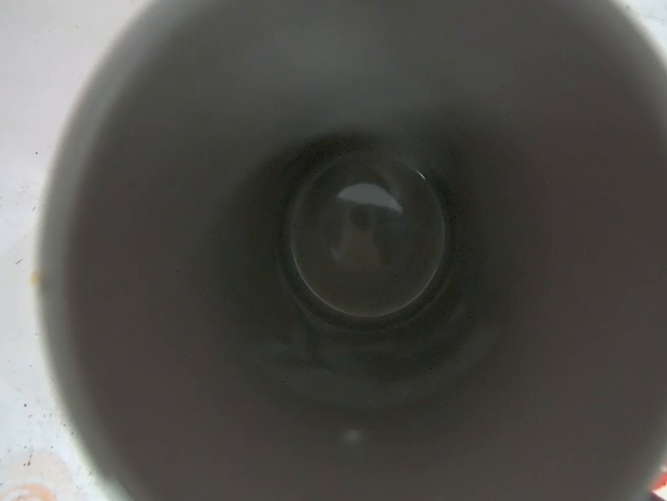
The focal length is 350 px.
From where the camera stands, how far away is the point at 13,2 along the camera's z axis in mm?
290

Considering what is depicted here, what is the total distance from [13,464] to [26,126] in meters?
0.207

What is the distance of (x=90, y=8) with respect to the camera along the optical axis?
28.8cm

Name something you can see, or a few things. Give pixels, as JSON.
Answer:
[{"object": "grey cup", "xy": [370, 255]}]

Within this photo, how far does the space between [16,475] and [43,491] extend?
0.061 feet

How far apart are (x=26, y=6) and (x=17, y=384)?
0.256m

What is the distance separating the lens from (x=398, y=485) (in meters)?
0.071

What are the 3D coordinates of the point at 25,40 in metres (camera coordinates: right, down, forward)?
(-0.225, -0.146, 0.285)

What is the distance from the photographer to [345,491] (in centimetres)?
7.0

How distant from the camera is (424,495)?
0.218ft

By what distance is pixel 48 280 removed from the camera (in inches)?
2.23

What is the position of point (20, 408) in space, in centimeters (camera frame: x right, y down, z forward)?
(-19.1, 9.1, 25.2)

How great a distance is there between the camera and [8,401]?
0.831ft

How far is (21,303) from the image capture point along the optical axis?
0.261 metres

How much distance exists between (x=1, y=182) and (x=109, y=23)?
0.433ft
